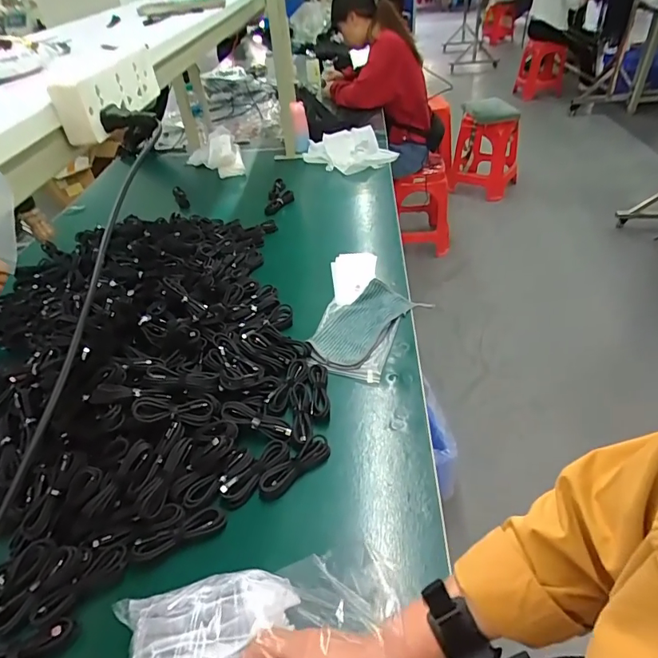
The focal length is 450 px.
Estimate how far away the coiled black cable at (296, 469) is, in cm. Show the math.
Opposite edges: (259, 495), (327, 441)
True size ≈ 12.4 cm
Size in the image = sqrt((327 - 259)^2 + (495 - 441)^2) = 87 px
Distance from the camera = focal length * true size / size in the image = 450 * 12.4 / 87 = 64.1 cm
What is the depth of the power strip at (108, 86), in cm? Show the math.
Opposite edges: (55, 111), (156, 79)
True size ≈ 10.4 cm
Size in the image = sqrt((156 - 55)^2 + (111 - 79)^2) = 106 px
Distance from the camera = focal length * true size / size in the image = 450 * 10.4 / 106 = 44.2 cm
